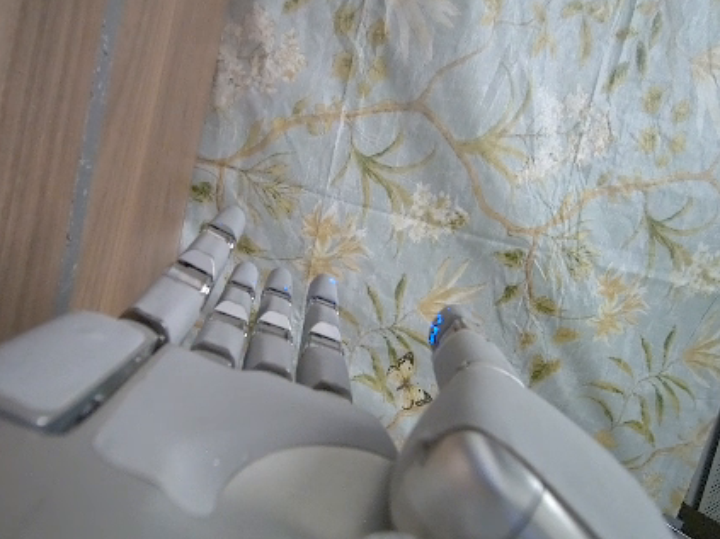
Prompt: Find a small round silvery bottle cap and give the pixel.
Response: I can't find the small round silvery bottle cap in this picture.

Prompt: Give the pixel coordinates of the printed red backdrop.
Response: I can't see the printed red backdrop here.

Prompt: Camera distance of the flowered cloth backdrop at <514, 155>?
Response: About 54.8 cm.

